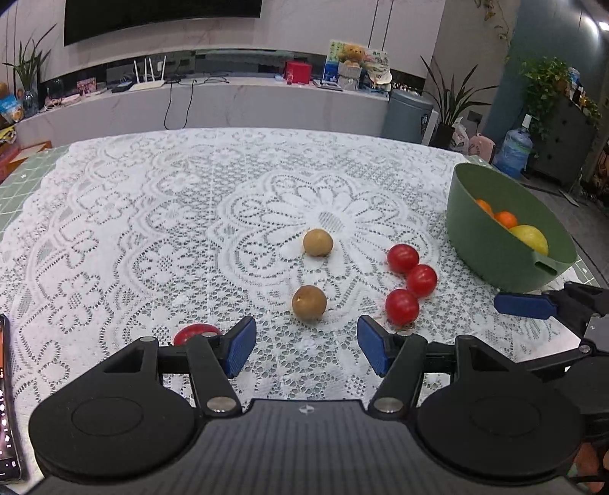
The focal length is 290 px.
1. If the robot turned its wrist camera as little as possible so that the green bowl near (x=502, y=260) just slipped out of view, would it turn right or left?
left
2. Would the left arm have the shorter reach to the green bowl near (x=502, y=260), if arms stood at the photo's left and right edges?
no
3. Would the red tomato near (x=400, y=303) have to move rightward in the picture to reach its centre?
no
